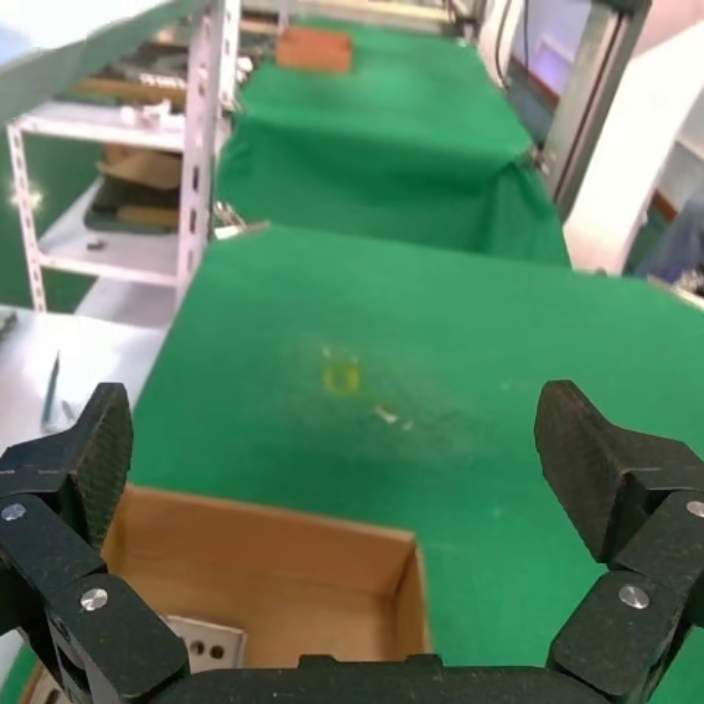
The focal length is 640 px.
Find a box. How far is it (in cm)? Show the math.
Location: (314, 50)
Edges: (278, 46), (353, 52)
Apparent size = √((353 - 278)² + (52 - 46)²) = 75 px
Physical size ≈ 19.3 cm
Depth = focal length · physical size / apparent size = 640 · 19.3 / 75 = 164.7 cm
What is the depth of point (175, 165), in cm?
179.6
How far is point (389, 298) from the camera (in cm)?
68.3
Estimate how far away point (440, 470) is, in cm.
48.5
